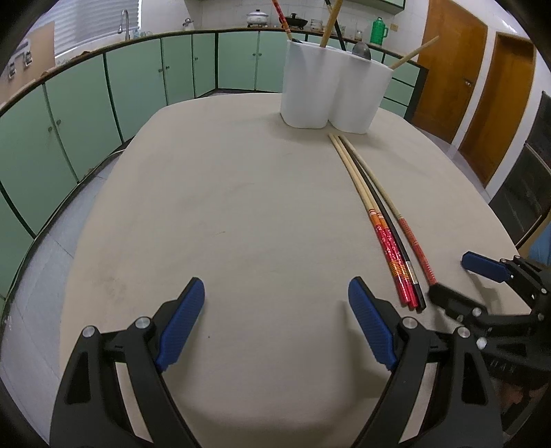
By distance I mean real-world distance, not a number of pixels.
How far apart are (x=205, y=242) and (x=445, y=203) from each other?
274 millimetres

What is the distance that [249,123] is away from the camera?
0.890 ft

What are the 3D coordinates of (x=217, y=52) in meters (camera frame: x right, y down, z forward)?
(-0.629, -1.840, 1.612)

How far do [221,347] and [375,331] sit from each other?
0.08 m

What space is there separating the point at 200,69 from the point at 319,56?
204.1 cm

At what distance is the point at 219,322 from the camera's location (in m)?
0.11

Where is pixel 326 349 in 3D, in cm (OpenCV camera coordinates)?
(2.9, 7.0, 10.4)

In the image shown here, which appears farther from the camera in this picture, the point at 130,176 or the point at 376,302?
the point at 130,176

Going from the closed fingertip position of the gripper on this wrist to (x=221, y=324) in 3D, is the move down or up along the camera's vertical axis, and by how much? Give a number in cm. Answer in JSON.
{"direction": "down", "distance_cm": 2.2}

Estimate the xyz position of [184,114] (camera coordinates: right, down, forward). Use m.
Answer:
(-0.152, -0.183, 0.290)

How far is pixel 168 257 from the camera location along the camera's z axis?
0.436 ft

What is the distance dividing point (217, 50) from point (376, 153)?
2.34 meters

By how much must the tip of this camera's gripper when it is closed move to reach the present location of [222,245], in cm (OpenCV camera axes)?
(-3.8, -2.1, 1.3)

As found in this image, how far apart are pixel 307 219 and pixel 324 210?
19mm

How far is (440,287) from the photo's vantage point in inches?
4.54

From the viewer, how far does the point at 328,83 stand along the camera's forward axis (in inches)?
8.52

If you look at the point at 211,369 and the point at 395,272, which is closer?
the point at 211,369

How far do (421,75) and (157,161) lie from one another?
7.372ft

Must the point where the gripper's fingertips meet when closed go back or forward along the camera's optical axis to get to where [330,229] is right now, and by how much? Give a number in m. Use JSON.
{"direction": "forward", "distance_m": 0.031}

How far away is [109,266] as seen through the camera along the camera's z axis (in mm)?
121

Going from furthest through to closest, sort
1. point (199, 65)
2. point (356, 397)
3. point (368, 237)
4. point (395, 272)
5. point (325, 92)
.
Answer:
point (199, 65)
point (325, 92)
point (368, 237)
point (395, 272)
point (356, 397)

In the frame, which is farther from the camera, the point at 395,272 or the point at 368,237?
the point at 368,237

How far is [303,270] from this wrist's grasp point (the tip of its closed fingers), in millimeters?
20

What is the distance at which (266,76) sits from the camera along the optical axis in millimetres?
1768

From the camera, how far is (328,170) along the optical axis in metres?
0.21

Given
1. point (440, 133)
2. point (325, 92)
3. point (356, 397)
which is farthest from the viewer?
point (440, 133)

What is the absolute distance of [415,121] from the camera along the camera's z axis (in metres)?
2.03
